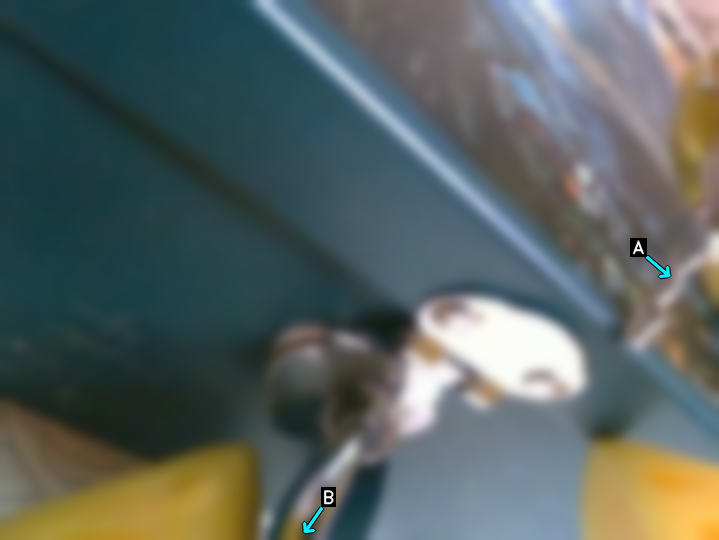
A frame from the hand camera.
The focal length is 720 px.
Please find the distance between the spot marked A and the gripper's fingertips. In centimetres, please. 4.1 cm
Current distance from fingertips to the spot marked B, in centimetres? 1.9 cm
